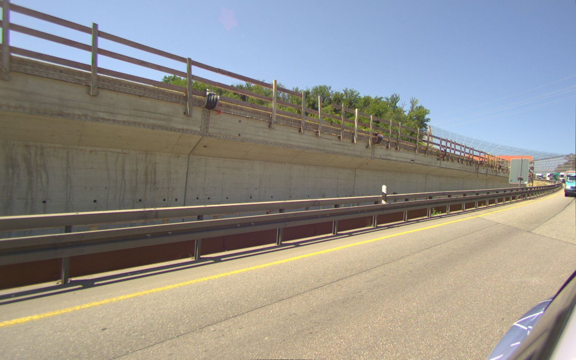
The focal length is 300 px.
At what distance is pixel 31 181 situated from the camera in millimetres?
7566

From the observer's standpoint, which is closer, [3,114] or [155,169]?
[3,114]

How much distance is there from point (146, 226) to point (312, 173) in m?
7.82

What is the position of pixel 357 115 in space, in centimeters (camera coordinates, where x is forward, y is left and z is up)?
(1484, -364, 295)

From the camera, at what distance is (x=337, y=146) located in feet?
46.4

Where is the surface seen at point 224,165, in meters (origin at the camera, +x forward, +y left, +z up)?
(11.25, 2.26, 0.41)

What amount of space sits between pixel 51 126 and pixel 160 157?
2989 mm

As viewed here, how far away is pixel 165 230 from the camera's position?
9.82 metres

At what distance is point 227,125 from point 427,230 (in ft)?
22.9

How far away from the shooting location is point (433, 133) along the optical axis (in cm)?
2142

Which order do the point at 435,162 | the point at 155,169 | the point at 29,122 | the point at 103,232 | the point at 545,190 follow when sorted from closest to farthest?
the point at 29,122 → the point at 103,232 → the point at 155,169 → the point at 435,162 → the point at 545,190

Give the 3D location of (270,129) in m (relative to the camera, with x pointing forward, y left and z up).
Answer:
(11.36, 0.53, 1.72)

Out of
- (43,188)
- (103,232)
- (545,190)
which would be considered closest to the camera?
(43,188)

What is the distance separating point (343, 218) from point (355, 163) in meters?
8.98

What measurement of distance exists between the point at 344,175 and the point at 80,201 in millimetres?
11987

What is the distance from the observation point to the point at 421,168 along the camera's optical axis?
21.6 metres

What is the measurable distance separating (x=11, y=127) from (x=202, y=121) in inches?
181

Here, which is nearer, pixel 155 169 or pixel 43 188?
pixel 43 188

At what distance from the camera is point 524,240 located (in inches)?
288

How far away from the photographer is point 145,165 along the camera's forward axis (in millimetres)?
9373

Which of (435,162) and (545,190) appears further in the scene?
(545,190)

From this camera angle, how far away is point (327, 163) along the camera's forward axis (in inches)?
593

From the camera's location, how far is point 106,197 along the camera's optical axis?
8.69 m
